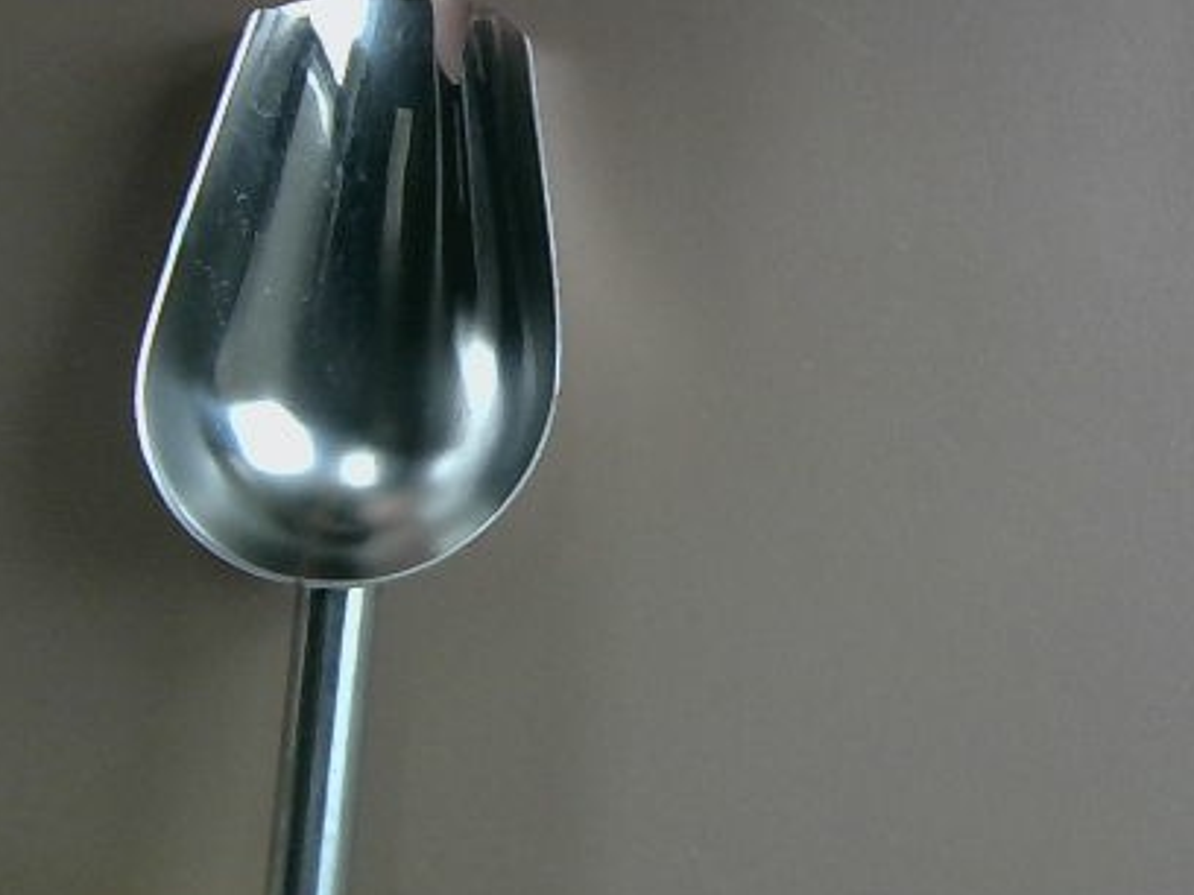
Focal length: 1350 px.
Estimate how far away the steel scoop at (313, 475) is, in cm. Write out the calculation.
Real size ≈ 8.5 cm
Edges: (138, 424), (486, 526)
Size in pixels = sqrt((486 - 138)^2 + (526 - 424)^2) = 363 px
Depth = focal length * real size / size in pixels = 1350 * 8.5 / 363 = 31.6 cm
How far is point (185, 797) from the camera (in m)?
0.359
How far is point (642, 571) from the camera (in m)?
0.358
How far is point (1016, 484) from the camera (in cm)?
35.9
